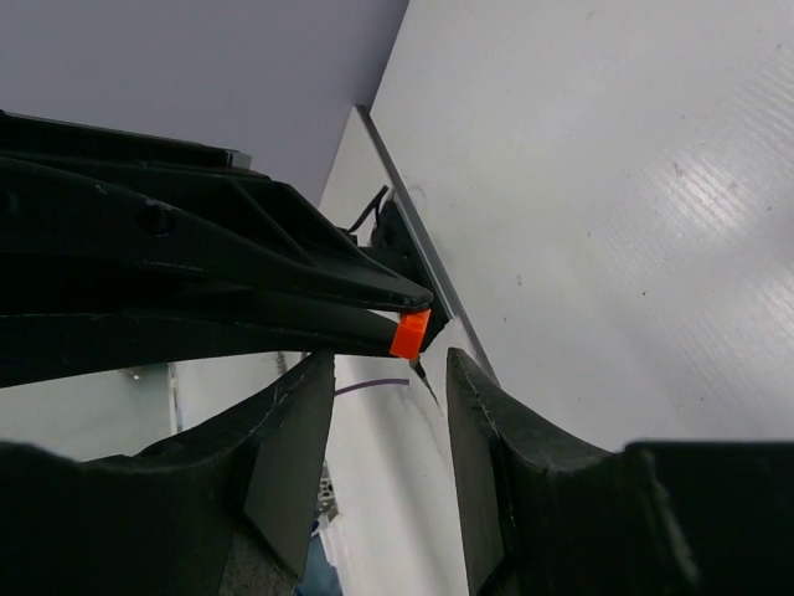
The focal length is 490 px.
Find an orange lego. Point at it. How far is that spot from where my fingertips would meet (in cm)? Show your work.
Where the fingertips would meet: pixel (389, 356), depth: about 14.9 cm
Orange lego: pixel (410, 333), depth: about 14.5 cm
Forward = object depth - fingertip depth = 14.5 - 14.9 = -0.4 cm
Right of the fingertips: about 0.6 cm
Down from the fingertips: about -0.7 cm
Straight-line distance = sqrt(forward^2 + right^2 + down^2) = sqrt((-0.4)^2 + 0.6^2 + (-0.7)^2) = 1.0 cm
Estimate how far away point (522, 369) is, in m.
0.431
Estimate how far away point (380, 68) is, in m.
0.701
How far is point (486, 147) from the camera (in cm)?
47.0
